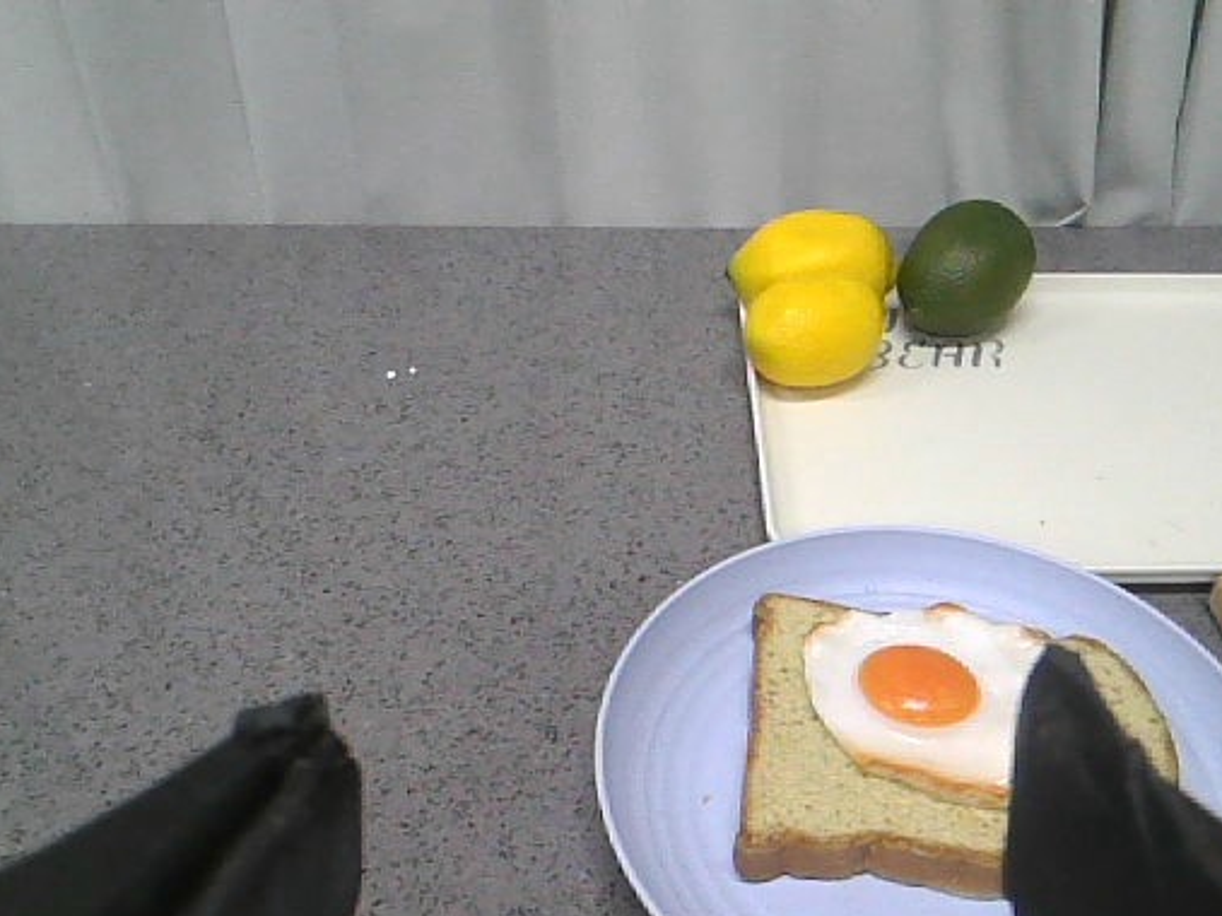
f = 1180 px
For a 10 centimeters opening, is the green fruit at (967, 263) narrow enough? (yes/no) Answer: Yes.
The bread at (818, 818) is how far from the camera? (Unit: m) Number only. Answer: 0.372
